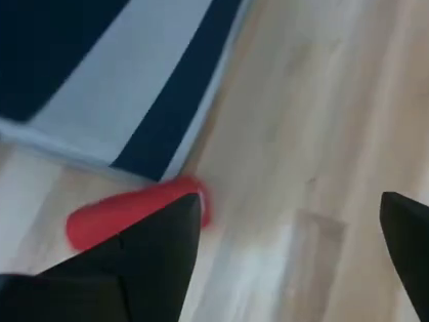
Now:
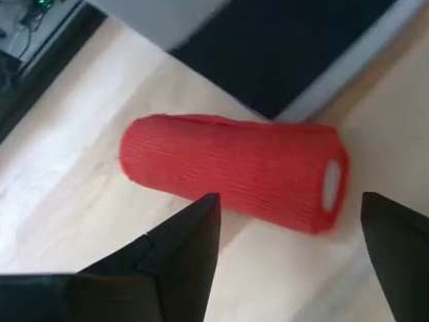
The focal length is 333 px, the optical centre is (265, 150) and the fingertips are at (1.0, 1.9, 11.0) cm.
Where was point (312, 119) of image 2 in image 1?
[180, 174]
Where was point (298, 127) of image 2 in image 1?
[174, 181]
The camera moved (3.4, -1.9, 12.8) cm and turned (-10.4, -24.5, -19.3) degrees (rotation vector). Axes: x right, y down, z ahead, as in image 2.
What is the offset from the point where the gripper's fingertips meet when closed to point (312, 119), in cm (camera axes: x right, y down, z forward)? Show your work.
In image 1: (180, 174)
Lens distortion: small, but the point shifts too little to triangulate reliably
Depth by eye ≈ 16.6 cm
Right of the camera = (x − centre x) × depth ÷ focal length = (312 − 265) × 16.6 ÷ 333 = 2.3 cm
Down from the camera = (y − centre y) × depth ÷ focal length = (119 − 150) × 16.6 ÷ 333 = -1.5 cm
Offset = (right, down, depth) − fingertips = (2.3, -1.5, 16.6) − (1.0, 1.9, 11.0) = (1.3, -3.4, 5.6) cm
Between the fingers? no
